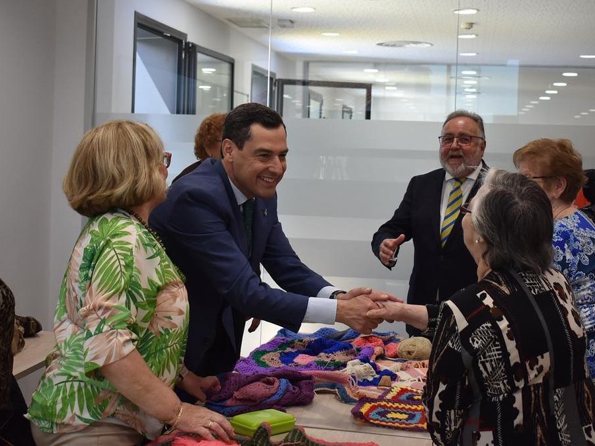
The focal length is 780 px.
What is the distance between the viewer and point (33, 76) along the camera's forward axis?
5078 millimetres

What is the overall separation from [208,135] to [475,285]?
2354mm

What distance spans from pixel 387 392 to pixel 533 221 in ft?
2.71

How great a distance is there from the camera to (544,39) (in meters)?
4.69

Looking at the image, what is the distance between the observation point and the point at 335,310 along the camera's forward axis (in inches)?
94.6

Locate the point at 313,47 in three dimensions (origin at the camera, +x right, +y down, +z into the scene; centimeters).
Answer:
(10, -113, 499)

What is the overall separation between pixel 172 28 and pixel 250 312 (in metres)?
3.30

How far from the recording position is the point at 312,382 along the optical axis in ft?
7.62

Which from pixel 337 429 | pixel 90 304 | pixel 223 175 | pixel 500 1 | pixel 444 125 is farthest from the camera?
pixel 500 1

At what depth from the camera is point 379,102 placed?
4.88 m

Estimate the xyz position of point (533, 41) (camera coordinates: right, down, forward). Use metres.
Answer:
(1.44, -1.10, 4.70)

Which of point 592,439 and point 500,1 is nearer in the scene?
point 592,439

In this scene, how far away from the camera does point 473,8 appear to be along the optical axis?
15.7 ft

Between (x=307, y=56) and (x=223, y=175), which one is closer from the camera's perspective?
(x=223, y=175)

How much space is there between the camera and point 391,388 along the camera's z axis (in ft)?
7.82

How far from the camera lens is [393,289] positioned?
4.94 metres

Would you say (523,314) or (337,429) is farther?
(337,429)

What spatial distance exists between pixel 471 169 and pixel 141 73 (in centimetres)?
257

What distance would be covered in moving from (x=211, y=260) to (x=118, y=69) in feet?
11.0

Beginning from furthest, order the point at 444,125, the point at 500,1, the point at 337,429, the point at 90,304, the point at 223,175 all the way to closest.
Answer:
the point at 500,1
the point at 444,125
the point at 223,175
the point at 337,429
the point at 90,304

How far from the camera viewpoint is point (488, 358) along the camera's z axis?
5.55 ft

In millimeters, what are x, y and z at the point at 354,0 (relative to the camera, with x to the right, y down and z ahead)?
(365, -1417, 4946)

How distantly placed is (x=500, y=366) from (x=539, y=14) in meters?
3.53
